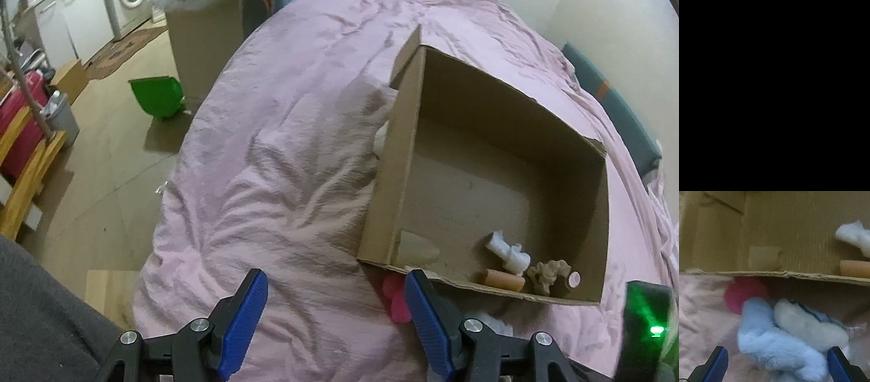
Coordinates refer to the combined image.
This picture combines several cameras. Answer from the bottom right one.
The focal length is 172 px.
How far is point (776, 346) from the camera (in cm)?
11.4
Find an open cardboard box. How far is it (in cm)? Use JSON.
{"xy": [835, 277], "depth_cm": 8.6}
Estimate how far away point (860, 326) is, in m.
0.145
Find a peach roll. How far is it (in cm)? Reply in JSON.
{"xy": [863, 269], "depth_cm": 14.4}
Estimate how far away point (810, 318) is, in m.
0.117
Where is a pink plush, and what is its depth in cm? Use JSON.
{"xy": [744, 293], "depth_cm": 16.7}
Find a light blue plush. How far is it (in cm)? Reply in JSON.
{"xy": [783, 349], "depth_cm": 11.2}
